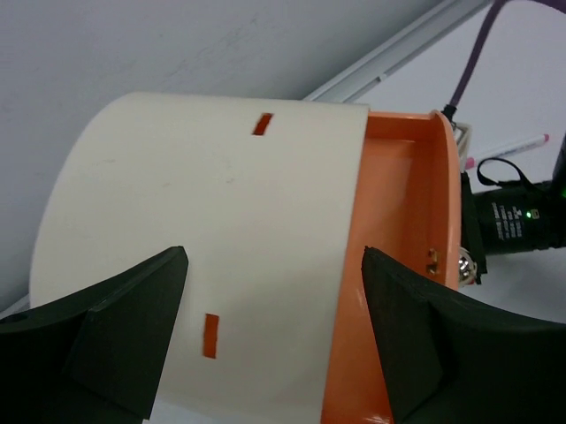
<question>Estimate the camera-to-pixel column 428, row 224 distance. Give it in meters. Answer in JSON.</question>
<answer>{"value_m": 0.181}</answer>
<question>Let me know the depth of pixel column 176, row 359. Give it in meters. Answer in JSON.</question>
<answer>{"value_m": 0.171}</answer>
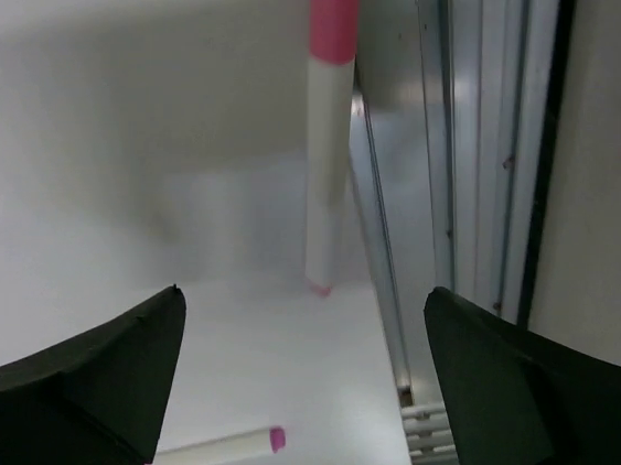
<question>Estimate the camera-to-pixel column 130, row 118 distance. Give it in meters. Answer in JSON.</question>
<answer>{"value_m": 0.132}</answer>
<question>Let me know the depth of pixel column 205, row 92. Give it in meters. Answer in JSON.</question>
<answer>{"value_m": 0.129}</answer>
